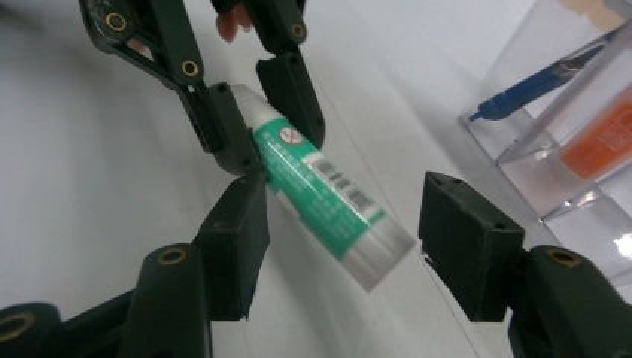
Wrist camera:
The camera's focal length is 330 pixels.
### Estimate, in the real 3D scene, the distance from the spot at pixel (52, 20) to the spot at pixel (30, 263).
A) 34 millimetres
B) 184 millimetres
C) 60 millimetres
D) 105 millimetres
B) 184 millimetres

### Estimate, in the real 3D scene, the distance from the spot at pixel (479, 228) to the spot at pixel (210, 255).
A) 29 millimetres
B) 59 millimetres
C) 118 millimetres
B) 59 millimetres

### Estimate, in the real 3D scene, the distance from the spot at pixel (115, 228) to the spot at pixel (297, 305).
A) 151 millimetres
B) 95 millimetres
B) 95 millimetres

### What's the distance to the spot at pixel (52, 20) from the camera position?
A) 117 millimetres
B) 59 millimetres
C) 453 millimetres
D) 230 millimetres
D) 230 millimetres

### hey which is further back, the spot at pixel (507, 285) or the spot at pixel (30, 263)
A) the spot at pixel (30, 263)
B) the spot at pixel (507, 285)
A) the spot at pixel (30, 263)

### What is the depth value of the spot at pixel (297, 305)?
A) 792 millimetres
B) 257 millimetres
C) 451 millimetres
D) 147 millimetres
D) 147 millimetres

